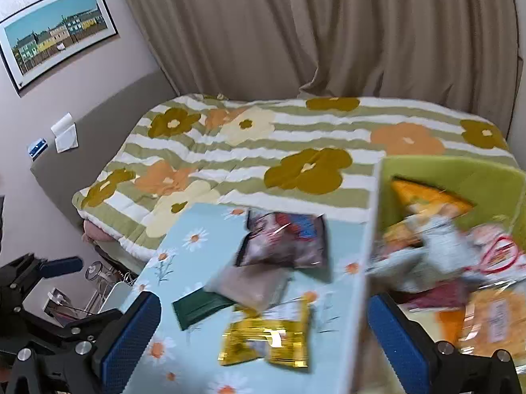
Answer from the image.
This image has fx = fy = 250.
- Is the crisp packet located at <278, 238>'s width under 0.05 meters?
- no
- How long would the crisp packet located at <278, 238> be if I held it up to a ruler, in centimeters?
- Judging from the image, the crisp packet located at <278, 238> is about 10.8 centimeters long.
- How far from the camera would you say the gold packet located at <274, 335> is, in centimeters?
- From the viewpoint of this photo, the gold packet located at <274, 335> is 25.2 centimeters away.
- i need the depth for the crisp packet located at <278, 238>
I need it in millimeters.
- Seen from the camera, the crisp packet located at <278, 238> lies at a depth of 308 millimeters.
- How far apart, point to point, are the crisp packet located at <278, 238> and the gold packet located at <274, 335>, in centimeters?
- A string stretched from the crisp packet located at <278, 238> to the gold packet located at <274, 335> would measure 12.0 centimeters.
